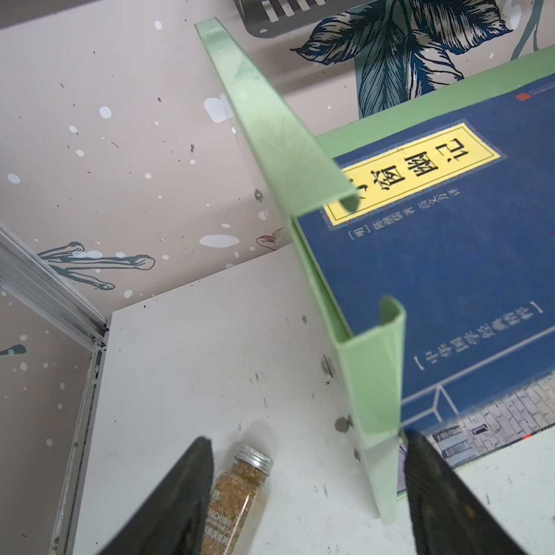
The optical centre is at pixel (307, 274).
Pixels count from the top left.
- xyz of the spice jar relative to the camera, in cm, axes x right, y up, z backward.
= -6.5, -20.4, -30.0
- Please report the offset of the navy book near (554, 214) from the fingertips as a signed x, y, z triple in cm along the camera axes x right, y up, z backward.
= 10.7, 7.3, -4.0
